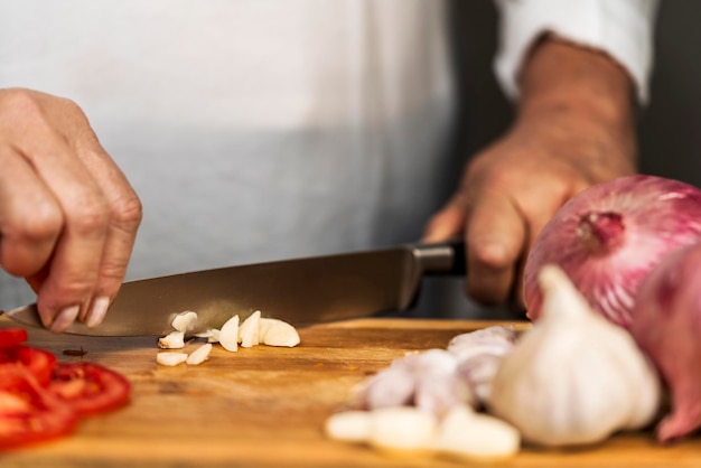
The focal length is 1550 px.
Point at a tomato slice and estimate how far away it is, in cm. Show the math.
Pixel: (90, 387)
Edges: (52, 380), (129, 395)
Size in the image = √((129 - 52)² + (395 - 380)²) = 78 px
Real size ≈ 3.3 cm
Distance = focal length · real size / size in the image = 1550 · 3.3 / 78 = 65.6 cm
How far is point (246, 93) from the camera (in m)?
0.941
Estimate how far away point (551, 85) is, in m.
1.016
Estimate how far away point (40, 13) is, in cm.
89.1
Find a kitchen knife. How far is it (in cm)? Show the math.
Pixel: (274, 291)
Edges: (12, 318), (463, 264)
Size in the image = √((463 - 12)² + (318 - 264)²) = 454 px
Real size ≈ 23.1 cm
Distance = focal length · real size / size in the image = 1550 · 23.1 / 454 = 78.9 cm
